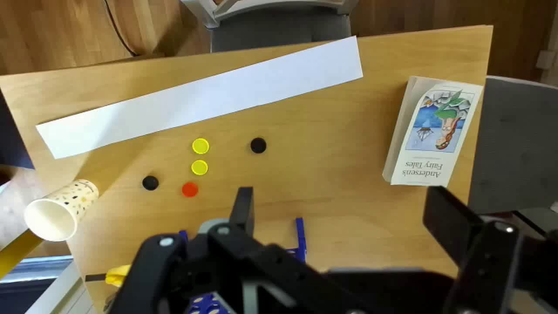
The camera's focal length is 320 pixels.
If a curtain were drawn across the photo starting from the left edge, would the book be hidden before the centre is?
no

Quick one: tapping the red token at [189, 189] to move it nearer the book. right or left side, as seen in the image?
left

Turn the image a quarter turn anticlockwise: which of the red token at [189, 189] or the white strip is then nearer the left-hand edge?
the white strip

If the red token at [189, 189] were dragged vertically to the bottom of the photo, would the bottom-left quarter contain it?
yes

